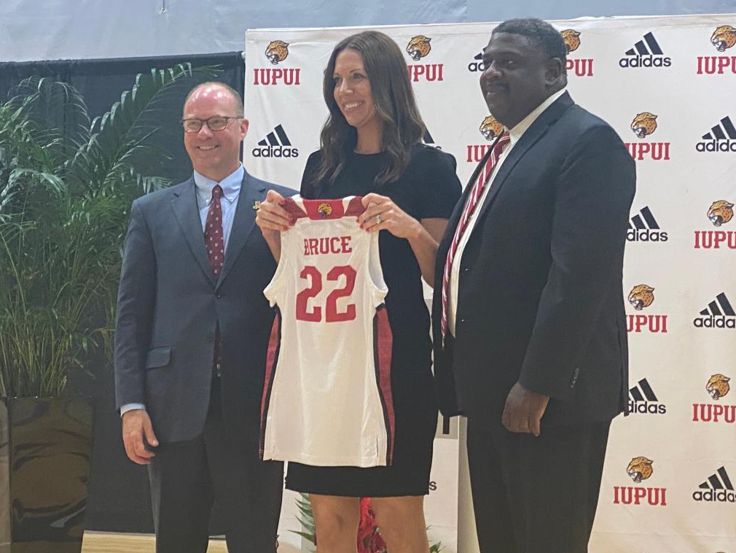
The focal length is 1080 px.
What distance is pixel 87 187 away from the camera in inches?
206

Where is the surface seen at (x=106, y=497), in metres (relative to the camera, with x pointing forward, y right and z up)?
(6.22, -1.51, -1.27)

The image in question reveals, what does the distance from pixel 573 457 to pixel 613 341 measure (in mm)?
264

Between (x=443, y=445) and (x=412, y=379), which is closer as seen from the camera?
(x=412, y=379)

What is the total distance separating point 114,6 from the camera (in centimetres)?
646

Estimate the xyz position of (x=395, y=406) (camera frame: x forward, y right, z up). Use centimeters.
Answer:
(263, 7, -32)

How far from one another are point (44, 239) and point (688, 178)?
9.72 ft

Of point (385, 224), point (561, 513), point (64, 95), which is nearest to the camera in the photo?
point (561, 513)

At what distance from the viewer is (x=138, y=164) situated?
551 cm

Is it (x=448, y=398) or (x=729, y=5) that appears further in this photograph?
(x=729, y=5)

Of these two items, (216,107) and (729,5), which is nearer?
(216,107)

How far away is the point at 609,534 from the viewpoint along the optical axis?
15.7 feet

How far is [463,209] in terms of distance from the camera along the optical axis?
2.52 m

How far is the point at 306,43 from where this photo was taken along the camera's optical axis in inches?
204

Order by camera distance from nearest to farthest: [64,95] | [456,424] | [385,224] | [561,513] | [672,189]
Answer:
[561,513] < [385,224] < [456,424] < [672,189] < [64,95]

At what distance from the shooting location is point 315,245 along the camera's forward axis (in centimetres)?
277

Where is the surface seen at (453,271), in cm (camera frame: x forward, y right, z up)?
(244, 19, 1)

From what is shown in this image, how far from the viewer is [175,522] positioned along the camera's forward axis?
2869 mm

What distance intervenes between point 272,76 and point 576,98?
1.45 m

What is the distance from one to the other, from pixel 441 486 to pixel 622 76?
6.69 ft

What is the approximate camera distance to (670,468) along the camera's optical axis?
187 inches

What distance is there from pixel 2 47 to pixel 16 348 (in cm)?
235

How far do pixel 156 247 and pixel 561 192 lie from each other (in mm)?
1290
